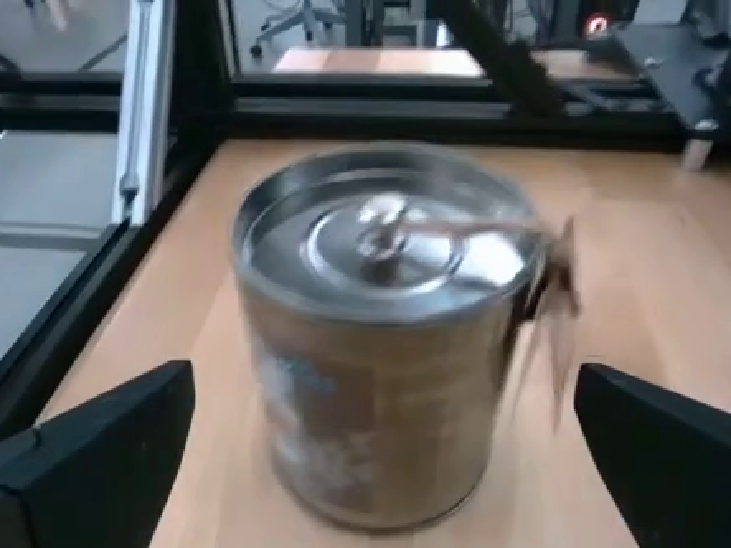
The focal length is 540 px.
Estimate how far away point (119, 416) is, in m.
0.078
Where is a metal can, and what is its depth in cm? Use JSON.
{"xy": [382, 306], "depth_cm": 11.1}
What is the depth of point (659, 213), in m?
0.283
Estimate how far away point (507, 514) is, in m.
0.166
